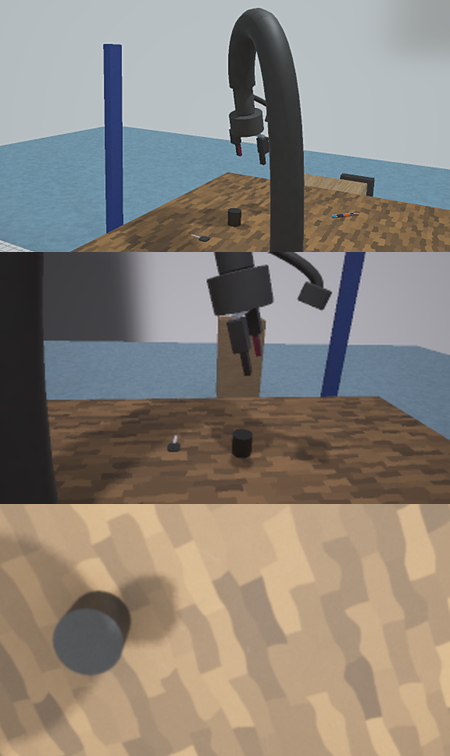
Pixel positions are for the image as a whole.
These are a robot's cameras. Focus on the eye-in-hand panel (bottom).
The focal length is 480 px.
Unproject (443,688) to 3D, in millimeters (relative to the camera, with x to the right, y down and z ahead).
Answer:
(135, 36, 314)

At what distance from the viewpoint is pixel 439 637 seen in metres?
0.303

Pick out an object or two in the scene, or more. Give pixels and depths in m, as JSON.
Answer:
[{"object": "cylinder", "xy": [93, 633], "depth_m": 0.244}]

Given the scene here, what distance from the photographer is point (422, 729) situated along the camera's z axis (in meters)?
0.323

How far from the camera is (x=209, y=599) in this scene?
284 millimetres

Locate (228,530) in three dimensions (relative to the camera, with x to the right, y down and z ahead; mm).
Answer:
(2, -56, 272)

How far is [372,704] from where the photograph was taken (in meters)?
0.314

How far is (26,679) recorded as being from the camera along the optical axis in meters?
0.290

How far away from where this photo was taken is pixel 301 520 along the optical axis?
0.899 feet

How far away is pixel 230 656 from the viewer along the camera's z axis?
0.296 meters

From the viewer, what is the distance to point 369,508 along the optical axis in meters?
0.275
